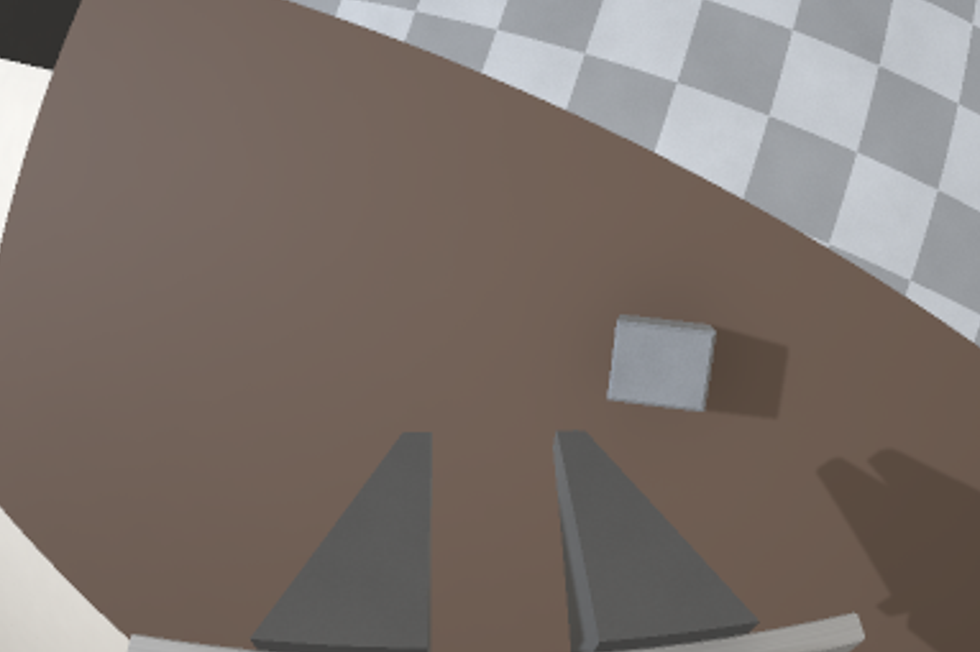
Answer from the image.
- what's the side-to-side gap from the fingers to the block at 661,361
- Right by 5 centimetres
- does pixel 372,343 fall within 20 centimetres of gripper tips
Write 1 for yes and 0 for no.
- 1
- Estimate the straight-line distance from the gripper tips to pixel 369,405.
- Approx. 12 centimetres
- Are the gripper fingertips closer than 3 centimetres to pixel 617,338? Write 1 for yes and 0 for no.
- 0
